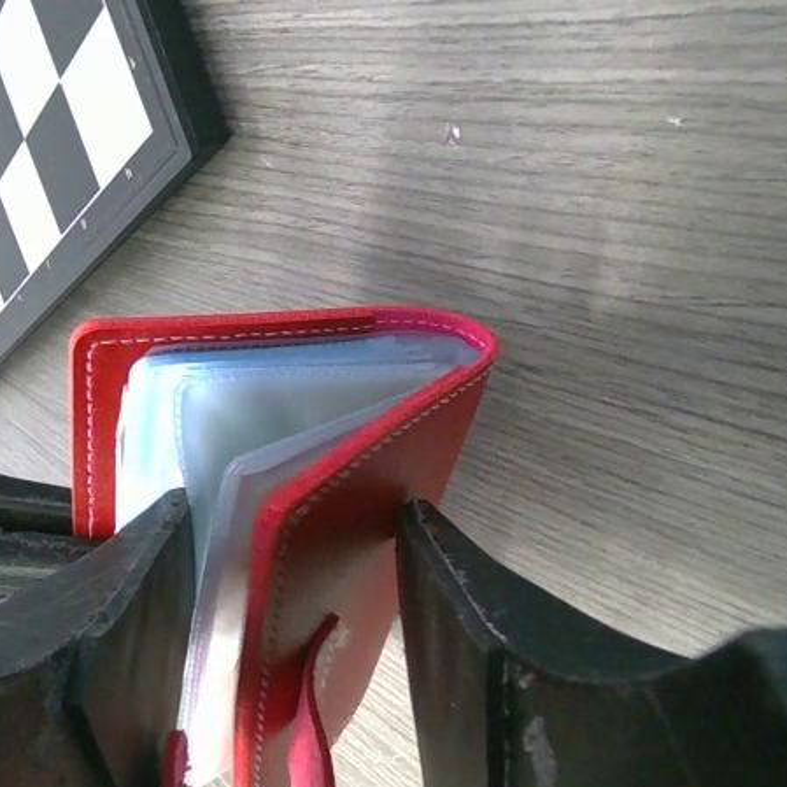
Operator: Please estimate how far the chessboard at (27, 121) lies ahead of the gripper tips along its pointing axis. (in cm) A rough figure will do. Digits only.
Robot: 15
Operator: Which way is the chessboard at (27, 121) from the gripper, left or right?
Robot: left
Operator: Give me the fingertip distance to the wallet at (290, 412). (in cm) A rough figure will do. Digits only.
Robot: 3
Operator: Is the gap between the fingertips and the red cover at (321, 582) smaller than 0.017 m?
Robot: no
